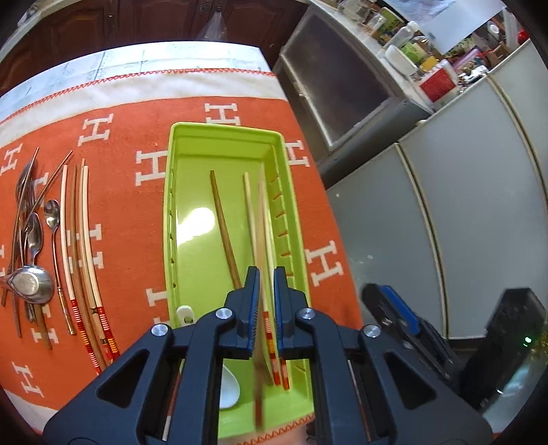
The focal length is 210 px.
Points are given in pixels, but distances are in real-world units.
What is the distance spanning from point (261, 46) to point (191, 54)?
0.68 m

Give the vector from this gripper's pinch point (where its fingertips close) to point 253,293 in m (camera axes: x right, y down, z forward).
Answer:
(-0.007, 0.001, -0.037)

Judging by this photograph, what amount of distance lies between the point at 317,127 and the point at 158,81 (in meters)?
0.64

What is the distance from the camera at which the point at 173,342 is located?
62mm

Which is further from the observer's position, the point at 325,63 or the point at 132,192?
the point at 325,63

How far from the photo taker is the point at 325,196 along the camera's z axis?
28.4 centimetres

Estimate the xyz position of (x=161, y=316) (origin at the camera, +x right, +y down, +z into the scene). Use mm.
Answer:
(-101, 95, 167)

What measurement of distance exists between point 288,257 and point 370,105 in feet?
1.74

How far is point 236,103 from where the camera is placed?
289 mm

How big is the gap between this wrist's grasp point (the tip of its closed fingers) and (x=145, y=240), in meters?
0.13

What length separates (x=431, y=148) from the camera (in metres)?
0.37

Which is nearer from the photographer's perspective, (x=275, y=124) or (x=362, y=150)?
(x=275, y=124)

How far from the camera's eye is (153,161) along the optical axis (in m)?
0.21

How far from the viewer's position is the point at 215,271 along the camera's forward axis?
0.637ft

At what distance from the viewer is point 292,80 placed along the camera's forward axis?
76.5 centimetres

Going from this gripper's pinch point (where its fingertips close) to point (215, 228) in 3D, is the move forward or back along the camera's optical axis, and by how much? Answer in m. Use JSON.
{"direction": "forward", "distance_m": 0.077}

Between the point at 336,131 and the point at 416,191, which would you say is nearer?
the point at 416,191

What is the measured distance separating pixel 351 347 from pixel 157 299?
0.581 feet

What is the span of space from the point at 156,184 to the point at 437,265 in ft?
1.92

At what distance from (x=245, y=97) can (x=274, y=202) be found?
0.20 metres

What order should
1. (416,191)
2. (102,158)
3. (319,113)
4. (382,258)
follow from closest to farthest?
(102,158) < (416,191) < (382,258) < (319,113)

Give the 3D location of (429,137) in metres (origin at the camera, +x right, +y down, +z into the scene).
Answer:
(0.379, -0.185, 0.362)

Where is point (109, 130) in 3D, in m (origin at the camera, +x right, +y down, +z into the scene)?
(-0.206, -0.112, 0.201)

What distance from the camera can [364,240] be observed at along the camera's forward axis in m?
0.60

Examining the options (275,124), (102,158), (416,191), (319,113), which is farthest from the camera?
(319,113)

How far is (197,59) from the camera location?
11.95 inches

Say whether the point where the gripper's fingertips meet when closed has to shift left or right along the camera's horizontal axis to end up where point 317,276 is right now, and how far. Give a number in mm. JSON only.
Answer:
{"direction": "right", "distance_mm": 59}
